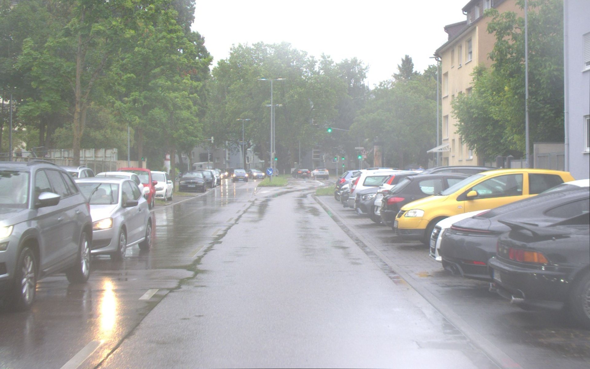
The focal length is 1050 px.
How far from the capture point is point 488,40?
5488cm

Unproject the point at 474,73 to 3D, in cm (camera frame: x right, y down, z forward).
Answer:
(1011, -590, 5870)

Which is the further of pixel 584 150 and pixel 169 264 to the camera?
pixel 584 150

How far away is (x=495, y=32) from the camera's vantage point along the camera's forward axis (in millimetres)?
54876

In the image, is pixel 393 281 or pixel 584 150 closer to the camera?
pixel 393 281

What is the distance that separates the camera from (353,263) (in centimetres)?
1729

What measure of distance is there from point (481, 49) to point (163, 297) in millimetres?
45677

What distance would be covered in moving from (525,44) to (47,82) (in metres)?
21.1

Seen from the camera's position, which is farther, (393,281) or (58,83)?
(58,83)

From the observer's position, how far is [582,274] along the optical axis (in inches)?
382

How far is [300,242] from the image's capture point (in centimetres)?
2167

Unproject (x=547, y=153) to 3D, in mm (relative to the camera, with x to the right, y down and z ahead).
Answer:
(10290, -1078, 42593)

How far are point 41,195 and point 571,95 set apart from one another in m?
33.5

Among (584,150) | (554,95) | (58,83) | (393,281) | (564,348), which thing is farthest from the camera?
(554,95)

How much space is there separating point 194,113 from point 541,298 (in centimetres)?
5046

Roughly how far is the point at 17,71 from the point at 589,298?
26920 mm

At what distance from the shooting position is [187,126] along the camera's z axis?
199 ft

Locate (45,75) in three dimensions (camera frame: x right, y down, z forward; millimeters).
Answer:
(-7567, -3189, 32162)

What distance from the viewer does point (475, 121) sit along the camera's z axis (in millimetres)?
52274

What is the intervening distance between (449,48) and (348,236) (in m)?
43.4

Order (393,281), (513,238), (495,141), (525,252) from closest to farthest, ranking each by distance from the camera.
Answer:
(525,252) < (513,238) < (393,281) < (495,141)

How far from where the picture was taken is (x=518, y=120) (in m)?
45.2

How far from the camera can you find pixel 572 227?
36.4 feet
